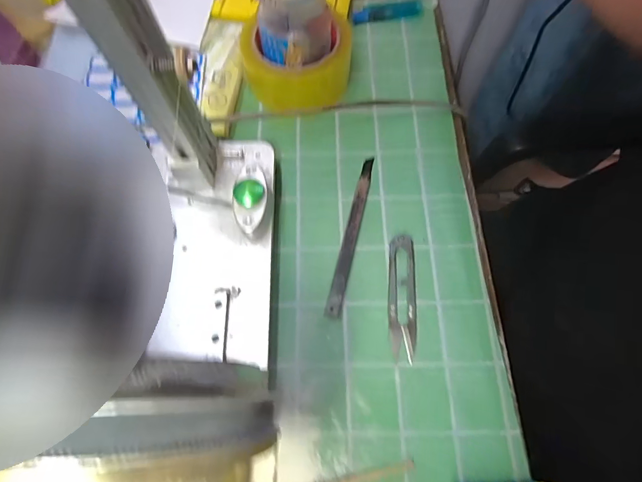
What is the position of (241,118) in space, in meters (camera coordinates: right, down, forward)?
(-0.069, -0.107, 0.329)

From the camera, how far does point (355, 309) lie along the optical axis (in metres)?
0.309

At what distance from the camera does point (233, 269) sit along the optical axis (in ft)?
0.990

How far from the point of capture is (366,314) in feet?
1.010

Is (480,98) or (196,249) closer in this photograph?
(196,249)

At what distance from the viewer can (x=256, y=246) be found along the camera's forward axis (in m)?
0.313

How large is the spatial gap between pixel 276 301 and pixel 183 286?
74 mm

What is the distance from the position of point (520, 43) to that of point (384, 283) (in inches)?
17.55

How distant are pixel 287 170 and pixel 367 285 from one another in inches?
5.18

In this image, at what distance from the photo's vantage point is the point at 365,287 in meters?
0.316

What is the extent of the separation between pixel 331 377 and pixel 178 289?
0.136 metres

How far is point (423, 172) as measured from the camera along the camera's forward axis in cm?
35.5

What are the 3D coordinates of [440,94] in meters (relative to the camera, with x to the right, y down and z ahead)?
(0.119, -0.146, 0.376)

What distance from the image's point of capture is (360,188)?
341 millimetres

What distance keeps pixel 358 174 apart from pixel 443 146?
8.7cm

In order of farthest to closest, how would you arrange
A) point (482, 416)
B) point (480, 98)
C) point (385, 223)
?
point (480, 98) → point (385, 223) → point (482, 416)

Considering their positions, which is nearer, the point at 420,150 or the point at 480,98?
the point at 420,150

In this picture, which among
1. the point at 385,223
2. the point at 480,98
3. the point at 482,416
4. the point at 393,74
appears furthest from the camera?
the point at 480,98

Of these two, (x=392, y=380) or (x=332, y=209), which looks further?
(x=332, y=209)

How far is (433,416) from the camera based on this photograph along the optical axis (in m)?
0.283

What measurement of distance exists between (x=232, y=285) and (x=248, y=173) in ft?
0.296

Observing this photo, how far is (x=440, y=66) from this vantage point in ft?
1.281

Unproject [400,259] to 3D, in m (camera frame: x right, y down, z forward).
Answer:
(0.067, 0.016, 0.320)
